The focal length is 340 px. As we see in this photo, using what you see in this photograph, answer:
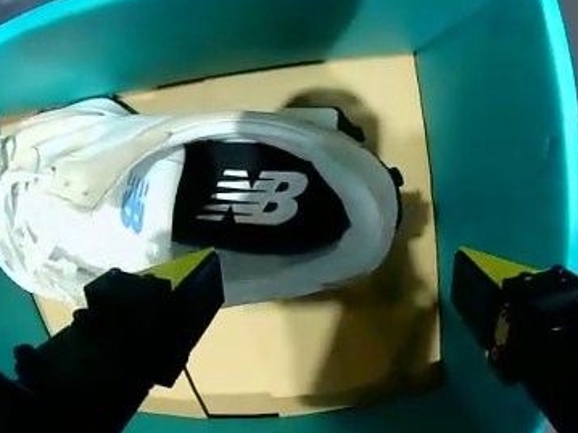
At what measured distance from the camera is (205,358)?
25.6 cm

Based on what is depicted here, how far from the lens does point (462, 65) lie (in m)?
0.143

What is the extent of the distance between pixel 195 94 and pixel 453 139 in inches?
6.44

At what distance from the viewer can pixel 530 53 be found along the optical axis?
90 mm

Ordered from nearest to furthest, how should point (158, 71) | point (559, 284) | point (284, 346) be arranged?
point (559, 284)
point (158, 71)
point (284, 346)

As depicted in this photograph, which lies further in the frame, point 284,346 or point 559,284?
point 284,346

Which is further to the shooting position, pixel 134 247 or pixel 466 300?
pixel 134 247

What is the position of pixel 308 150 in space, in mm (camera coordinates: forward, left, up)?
(129, -7, 25)

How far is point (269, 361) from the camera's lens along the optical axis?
0.838 feet

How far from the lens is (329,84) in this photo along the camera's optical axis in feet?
0.670

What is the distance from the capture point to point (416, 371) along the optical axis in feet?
0.852

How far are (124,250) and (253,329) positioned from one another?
0.466 feet

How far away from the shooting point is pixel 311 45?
0.159m

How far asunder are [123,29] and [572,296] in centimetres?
16.1

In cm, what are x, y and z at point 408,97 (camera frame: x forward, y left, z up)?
(20.6, -7.9, 7.8)

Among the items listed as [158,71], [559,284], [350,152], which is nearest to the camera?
[559,284]

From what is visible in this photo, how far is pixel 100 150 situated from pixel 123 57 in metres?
0.043

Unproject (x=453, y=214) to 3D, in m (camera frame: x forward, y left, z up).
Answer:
(0.197, -0.102, -0.003)

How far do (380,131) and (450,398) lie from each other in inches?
9.31

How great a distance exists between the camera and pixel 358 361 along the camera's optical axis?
25.5cm

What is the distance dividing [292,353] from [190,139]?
0.189 meters

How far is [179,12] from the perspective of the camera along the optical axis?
0.309 feet
